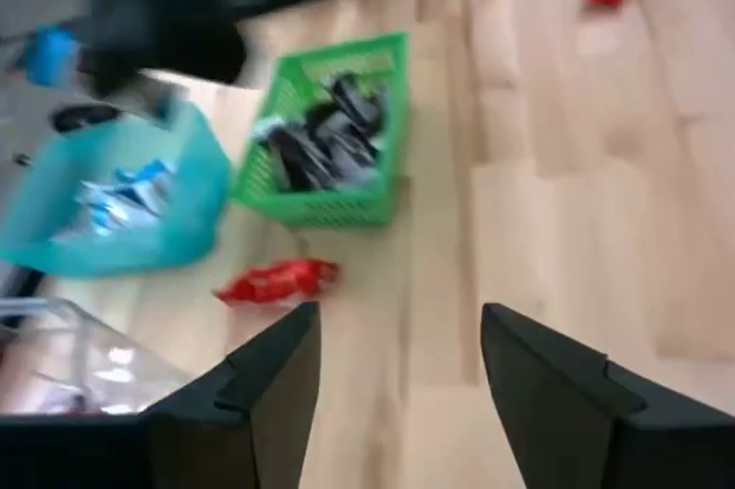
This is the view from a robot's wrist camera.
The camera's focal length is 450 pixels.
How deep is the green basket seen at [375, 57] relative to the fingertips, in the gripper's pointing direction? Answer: 28.9 centimeters.
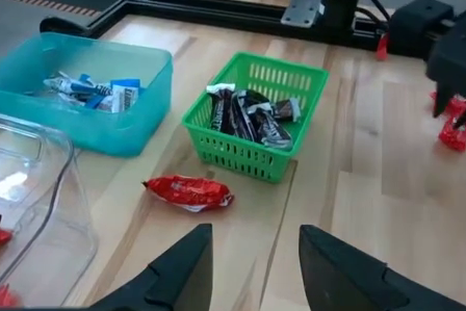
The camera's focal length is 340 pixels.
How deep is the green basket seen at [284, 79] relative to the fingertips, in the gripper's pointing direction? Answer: 32.2 centimeters.
